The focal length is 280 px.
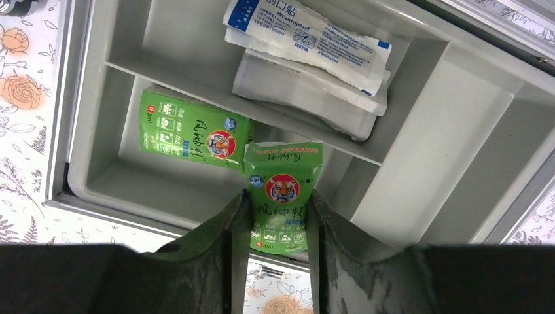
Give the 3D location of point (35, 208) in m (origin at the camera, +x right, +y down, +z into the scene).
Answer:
(-0.234, 0.046, 0.267)

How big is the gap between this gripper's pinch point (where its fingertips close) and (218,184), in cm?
5.0

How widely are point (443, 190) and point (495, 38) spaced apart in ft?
0.345

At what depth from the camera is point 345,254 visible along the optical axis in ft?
0.208

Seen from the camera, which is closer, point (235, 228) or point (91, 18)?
point (235, 228)

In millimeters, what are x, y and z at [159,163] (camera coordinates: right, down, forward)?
(-74, 2, 172)

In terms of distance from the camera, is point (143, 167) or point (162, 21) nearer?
point (162, 21)

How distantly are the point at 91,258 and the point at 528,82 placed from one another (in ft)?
0.624

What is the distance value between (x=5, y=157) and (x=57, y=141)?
0.607 ft

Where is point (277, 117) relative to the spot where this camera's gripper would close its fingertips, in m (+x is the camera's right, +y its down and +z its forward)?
(-0.001, -0.041, 0.001)

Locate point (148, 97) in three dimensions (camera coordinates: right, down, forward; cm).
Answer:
(-6.6, -3.1, 14.0)

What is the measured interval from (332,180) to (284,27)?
0.326ft

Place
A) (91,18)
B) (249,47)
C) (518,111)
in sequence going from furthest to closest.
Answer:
(518,111)
(249,47)
(91,18)

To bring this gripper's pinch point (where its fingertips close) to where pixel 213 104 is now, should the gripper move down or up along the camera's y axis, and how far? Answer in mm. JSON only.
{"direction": "up", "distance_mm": 45}

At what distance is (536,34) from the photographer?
125mm

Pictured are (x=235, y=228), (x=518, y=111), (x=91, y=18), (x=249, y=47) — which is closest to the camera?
(x=235, y=228)

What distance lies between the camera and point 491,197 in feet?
0.562

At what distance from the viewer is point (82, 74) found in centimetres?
12.1

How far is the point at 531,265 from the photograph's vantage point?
3.2cm

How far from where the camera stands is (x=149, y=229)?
149 millimetres

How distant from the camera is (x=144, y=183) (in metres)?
0.164

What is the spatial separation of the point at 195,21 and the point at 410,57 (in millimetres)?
116

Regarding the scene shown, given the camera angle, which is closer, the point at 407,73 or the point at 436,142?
the point at 407,73

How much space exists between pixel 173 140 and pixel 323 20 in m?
0.098

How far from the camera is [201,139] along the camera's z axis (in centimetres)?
14.8

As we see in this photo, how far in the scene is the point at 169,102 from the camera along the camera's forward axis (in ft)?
0.465

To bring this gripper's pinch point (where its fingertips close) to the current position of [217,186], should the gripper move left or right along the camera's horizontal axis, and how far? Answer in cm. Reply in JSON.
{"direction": "left", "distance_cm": 3.9}
